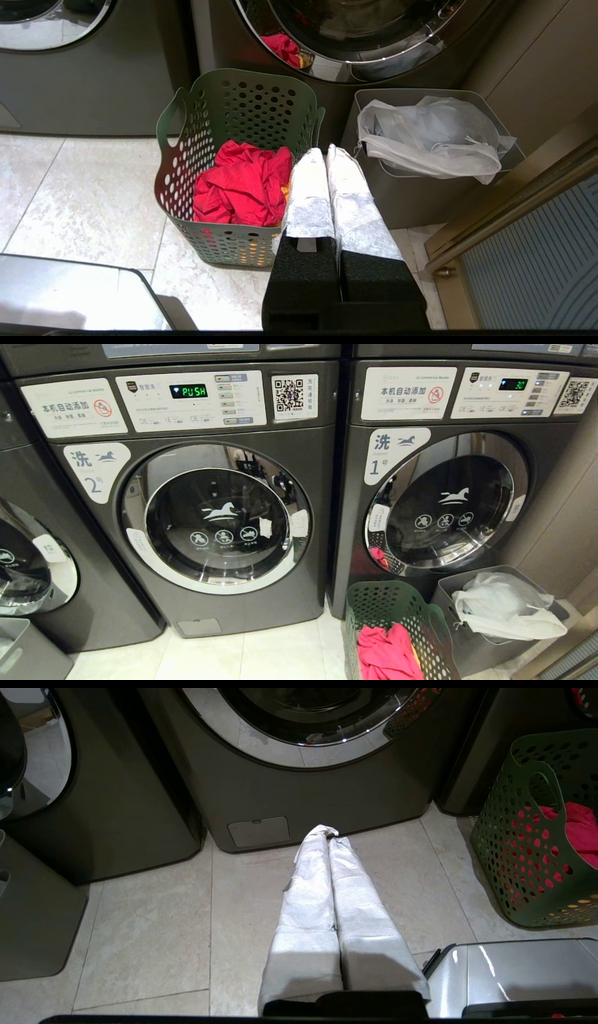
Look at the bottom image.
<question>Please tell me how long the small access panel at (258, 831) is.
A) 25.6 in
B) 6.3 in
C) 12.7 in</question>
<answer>B)</answer>
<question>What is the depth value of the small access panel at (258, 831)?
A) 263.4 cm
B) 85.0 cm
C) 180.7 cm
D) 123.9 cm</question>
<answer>B)</answer>
